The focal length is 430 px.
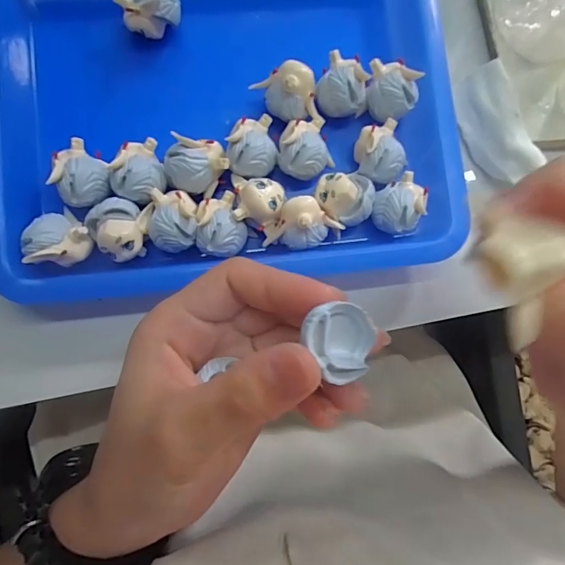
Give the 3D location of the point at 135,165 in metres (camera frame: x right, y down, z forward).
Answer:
(-0.067, -0.053, 0.194)

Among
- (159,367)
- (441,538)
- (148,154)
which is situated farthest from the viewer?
(148,154)

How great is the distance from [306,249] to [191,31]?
13.2cm

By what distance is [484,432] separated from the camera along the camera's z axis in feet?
0.88

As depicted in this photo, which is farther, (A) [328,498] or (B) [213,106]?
(B) [213,106]

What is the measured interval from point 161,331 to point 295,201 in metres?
0.08

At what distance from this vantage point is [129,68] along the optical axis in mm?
222

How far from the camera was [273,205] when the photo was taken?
0.634 ft

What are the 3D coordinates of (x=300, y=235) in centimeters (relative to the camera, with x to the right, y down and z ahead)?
(0.8, -2.2, 19.8)

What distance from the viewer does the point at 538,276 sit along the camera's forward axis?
102 mm

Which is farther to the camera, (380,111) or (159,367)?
(380,111)

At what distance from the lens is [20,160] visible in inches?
7.89

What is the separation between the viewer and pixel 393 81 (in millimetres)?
204

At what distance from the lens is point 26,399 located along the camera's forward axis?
209 mm

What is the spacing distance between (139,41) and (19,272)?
0.13m

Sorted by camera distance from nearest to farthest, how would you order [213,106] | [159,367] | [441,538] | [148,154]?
[159,367] → [441,538] → [148,154] → [213,106]

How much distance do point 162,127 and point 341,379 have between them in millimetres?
177

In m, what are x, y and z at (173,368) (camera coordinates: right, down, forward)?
(-0.038, 0.030, 0.151)

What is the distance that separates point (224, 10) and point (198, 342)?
17.8cm

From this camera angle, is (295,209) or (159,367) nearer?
(159,367)

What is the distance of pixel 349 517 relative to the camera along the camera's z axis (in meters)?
0.19

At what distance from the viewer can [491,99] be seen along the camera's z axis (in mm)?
219

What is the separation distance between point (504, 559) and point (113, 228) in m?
0.21
